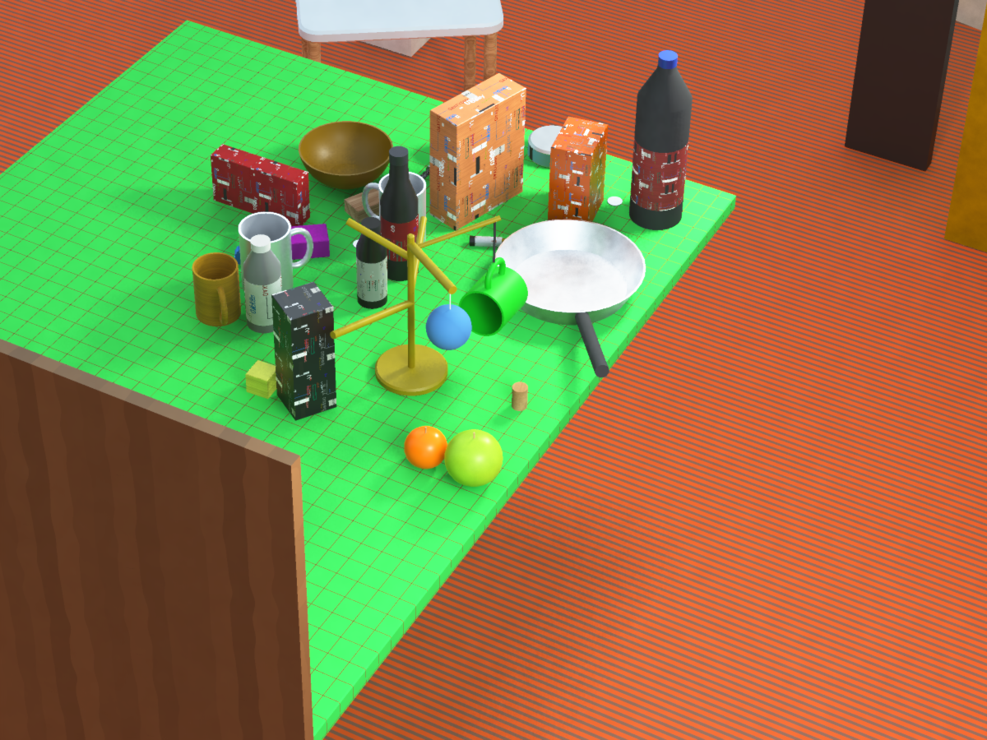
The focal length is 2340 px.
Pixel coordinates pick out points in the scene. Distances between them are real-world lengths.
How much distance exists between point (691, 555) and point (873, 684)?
44.4cm

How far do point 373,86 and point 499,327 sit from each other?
83.2 centimetres

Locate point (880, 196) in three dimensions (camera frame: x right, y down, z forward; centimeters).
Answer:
(88.1, -39.6, 532.2)

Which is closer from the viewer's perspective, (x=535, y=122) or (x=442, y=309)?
(x=442, y=309)

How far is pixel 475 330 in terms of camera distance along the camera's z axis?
11.451 feet

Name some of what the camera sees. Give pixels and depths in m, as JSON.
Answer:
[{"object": "cube", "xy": [261, 379], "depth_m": 3.486}, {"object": "marker", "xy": [484, 241], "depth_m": 3.791}]

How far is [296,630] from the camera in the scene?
2832 millimetres

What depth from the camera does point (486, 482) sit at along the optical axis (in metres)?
3.343

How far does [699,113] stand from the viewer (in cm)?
556.3

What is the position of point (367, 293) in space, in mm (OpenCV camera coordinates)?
(-197, -120, 3655)

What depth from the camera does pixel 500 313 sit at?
11.603ft

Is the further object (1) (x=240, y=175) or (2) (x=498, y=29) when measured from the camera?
(2) (x=498, y=29)

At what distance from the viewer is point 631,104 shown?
219.86 inches

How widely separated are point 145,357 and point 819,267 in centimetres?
199.1

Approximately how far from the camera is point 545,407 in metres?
3.505

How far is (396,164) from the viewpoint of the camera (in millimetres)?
3600

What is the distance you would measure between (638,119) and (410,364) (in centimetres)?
56.5

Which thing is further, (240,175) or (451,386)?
(240,175)
